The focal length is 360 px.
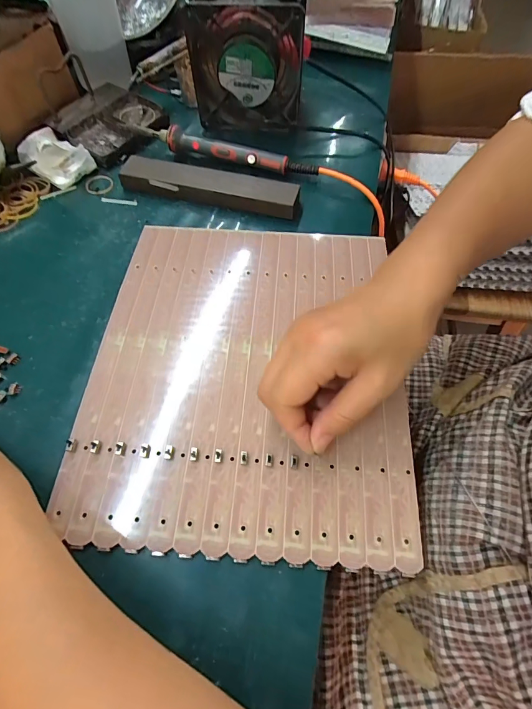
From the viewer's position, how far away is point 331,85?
45.4 cm

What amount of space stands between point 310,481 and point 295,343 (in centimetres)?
9.7

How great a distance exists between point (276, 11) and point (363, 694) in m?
0.59

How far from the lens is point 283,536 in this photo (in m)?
0.23

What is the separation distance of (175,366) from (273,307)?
0.315 ft

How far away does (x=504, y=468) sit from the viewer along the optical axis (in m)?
0.26

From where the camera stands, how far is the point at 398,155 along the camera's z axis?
30.27 inches

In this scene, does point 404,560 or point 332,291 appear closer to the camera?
point 404,560

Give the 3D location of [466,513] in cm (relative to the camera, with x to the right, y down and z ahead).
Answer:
(14.0, 11.1, 25.4)

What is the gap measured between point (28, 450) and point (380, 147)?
0.47 meters

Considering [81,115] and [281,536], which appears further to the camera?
[81,115]

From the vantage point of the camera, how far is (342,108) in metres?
0.49

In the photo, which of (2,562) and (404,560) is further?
(404,560)

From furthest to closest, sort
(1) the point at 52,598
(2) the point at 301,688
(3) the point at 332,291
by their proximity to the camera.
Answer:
(3) the point at 332,291, (2) the point at 301,688, (1) the point at 52,598

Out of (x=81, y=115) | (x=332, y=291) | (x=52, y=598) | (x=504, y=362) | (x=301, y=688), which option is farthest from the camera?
(x=81, y=115)

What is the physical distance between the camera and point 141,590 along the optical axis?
218 millimetres

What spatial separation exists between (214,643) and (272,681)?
3.7 cm

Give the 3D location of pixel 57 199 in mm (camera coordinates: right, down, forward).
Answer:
(-228, -169, 396)

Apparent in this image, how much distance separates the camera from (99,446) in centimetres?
25.5

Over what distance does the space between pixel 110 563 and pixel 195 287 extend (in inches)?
8.56

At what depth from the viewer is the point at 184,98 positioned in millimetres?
475

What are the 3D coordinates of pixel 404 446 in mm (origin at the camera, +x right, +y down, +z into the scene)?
(97, 65, 255)

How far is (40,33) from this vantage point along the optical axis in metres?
0.40
